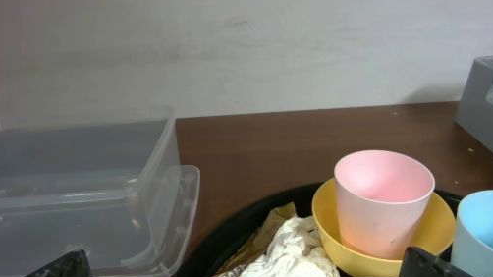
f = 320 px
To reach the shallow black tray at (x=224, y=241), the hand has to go left.
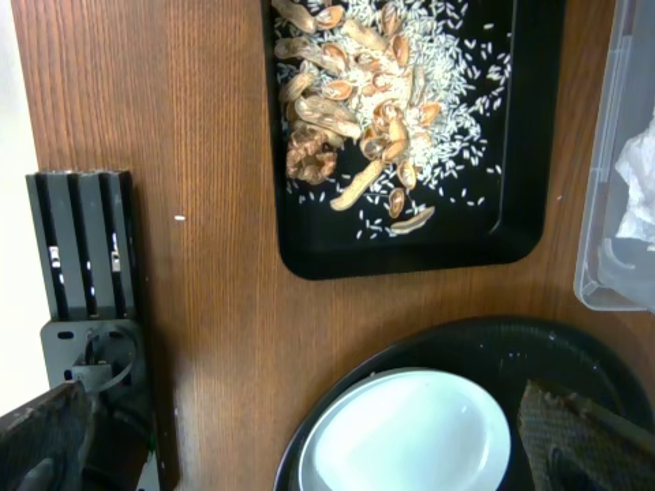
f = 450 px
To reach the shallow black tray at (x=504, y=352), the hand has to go right.
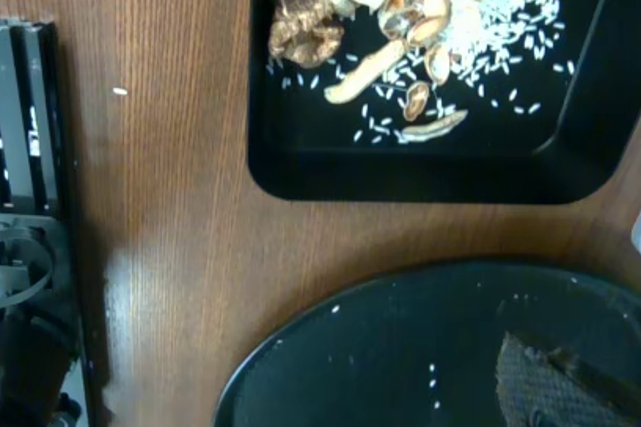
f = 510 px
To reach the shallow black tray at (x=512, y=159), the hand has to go right.
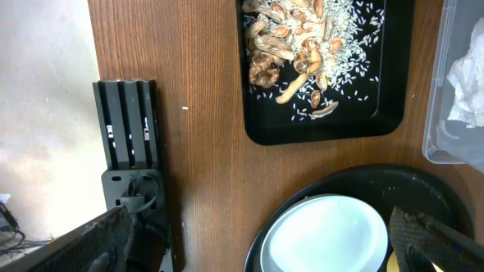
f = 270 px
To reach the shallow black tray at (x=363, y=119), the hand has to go right.
